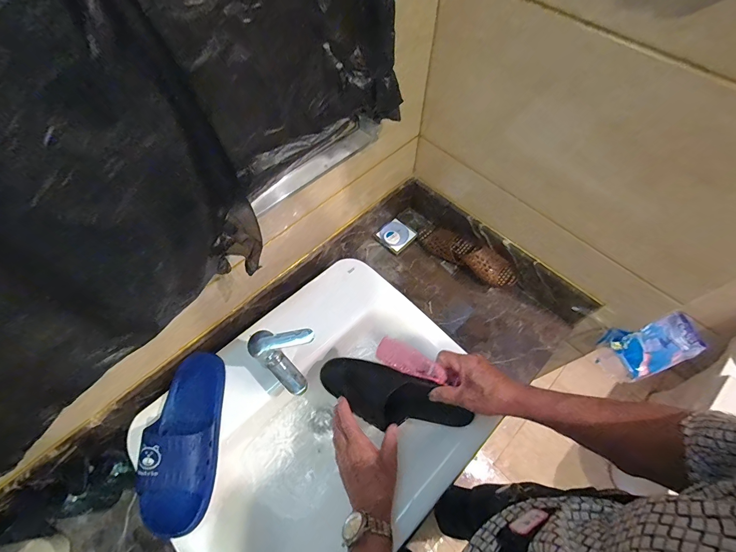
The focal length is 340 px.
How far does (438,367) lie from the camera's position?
0.544 metres

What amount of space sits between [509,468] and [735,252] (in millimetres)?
1063

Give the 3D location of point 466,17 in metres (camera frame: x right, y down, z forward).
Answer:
(0.158, -0.412, 0.538)

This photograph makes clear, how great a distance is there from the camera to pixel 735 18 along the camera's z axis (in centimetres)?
32.5

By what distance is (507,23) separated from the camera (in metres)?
0.504

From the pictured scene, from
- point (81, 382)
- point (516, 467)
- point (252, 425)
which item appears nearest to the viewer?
point (81, 382)

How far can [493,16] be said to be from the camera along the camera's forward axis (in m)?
0.510

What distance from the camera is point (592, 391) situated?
139.7 cm

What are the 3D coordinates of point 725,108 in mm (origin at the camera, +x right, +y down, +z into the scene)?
(408, -191, 386)

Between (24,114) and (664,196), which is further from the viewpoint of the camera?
(664,196)

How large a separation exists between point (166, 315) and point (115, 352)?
3.29 inches

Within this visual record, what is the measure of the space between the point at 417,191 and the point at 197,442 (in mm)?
767

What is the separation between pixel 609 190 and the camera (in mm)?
555

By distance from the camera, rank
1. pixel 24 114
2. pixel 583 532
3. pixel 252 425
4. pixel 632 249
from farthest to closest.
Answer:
pixel 252 425, pixel 632 249, pixel 583 532, pixel 24 114

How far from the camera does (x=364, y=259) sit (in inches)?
34.93

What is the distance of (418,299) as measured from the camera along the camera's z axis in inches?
33.25

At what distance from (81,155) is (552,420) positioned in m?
0.592

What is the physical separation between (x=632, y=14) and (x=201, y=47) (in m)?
0.470

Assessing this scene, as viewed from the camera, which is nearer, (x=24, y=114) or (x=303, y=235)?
(x=24, y=114)

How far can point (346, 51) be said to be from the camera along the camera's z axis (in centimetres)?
41.5

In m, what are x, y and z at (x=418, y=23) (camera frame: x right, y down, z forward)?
(0.089, -0.441, 0.591)

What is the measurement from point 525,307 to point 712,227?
1.229 ft

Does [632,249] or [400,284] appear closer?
[632,249]
